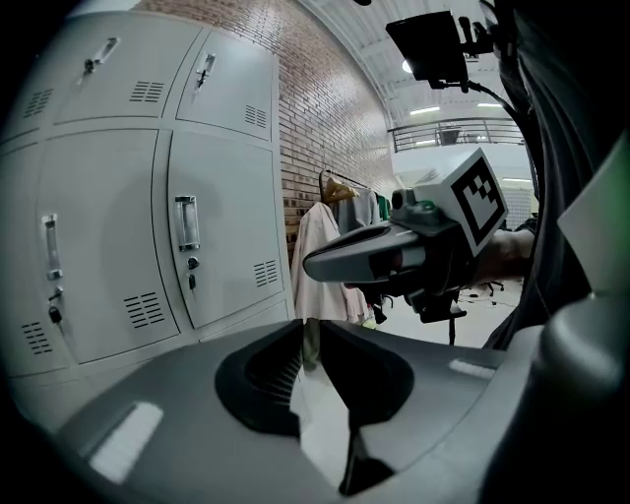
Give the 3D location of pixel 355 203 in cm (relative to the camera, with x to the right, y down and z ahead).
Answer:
(28.8, -33.3, 100.1)

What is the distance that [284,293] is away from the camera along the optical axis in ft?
1.47

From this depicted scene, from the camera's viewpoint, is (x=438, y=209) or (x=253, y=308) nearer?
(x=438, y=209)

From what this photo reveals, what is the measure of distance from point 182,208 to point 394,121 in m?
5.28

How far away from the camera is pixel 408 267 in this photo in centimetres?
11.2

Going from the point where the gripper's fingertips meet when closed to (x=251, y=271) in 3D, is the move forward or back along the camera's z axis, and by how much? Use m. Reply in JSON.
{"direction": "forward", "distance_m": 0.247}

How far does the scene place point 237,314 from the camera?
1.081 feet

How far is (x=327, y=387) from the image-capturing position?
896 mm

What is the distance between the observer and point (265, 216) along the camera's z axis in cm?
38.0

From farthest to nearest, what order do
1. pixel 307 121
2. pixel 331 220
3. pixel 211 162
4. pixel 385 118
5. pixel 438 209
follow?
pixel 385 118
pixel 307 121
pixel 331 220
pixel 211 162
pixel 438 209

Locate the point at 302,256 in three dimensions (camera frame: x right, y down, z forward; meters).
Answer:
(-0.068, 0.033, 0.825)

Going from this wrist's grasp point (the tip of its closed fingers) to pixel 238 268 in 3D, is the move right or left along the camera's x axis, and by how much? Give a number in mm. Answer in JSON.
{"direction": "left", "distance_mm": 190}

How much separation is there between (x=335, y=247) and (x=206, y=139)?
1.202ft

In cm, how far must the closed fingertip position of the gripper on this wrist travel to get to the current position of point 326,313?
73.9

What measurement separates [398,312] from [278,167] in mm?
1914

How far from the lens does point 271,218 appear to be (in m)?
0.39

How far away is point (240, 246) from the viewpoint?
1.092 ft

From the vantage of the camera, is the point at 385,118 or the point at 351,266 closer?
the point at 351,266

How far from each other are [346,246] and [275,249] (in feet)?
1.02

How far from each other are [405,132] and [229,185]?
4.80 meters

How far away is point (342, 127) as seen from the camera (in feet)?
4.65

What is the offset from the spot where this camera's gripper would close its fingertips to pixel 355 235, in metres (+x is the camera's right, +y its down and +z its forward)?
(0.036, -0.069, 0.045)

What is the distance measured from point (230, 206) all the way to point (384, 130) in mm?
4288

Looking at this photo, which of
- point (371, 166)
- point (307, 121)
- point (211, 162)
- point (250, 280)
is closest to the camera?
point (211, 162)

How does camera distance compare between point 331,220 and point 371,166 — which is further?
point 371,166

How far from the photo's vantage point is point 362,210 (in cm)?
97.5

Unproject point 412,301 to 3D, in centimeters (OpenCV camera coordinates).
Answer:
(9.8, 5.1, 12.9)
